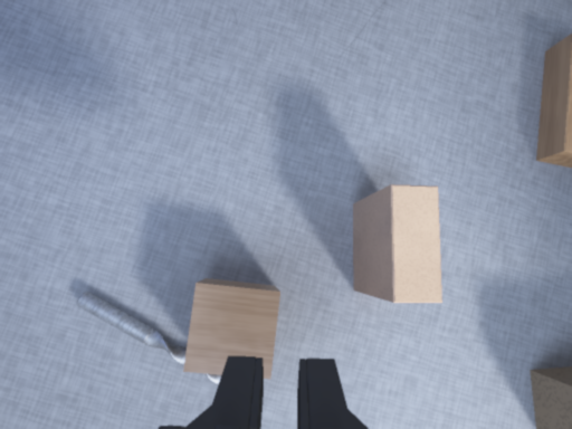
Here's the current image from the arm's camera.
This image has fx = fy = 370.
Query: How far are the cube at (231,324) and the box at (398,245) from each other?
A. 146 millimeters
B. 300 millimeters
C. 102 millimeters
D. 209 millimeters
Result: C
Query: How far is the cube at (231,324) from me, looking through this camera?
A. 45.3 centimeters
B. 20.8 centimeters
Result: B
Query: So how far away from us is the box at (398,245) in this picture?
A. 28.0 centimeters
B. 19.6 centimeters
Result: B
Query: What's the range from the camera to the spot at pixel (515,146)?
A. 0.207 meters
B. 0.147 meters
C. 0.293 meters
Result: C
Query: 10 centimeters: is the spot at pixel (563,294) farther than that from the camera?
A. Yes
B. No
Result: A
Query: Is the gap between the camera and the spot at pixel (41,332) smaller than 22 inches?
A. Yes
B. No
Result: A
